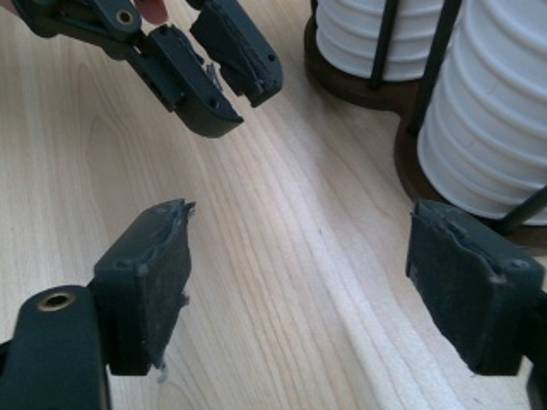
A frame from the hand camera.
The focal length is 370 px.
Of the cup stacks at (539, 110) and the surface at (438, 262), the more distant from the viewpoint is the cup stacks at (539, 110).
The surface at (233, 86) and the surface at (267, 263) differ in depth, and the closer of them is the surface at (233, 86).
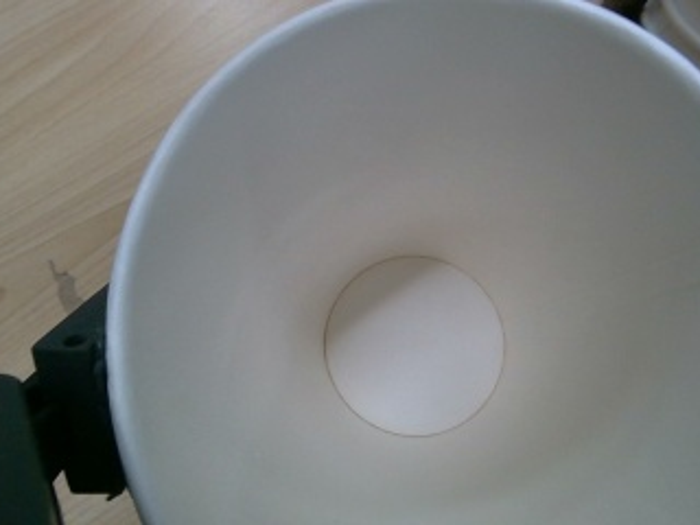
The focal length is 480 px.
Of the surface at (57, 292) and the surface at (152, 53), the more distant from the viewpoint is the surface at (152, 53).
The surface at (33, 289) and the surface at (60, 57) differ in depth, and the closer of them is the surface at (33, 289).
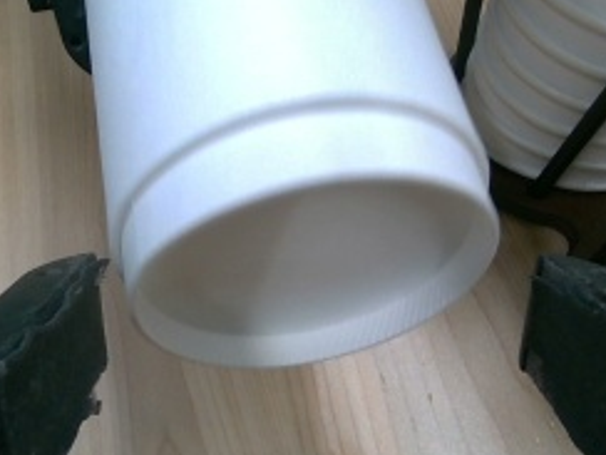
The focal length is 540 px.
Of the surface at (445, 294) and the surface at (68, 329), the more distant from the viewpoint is the surface at (445, 294).
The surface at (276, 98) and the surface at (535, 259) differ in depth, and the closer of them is the surface at (276, 98).
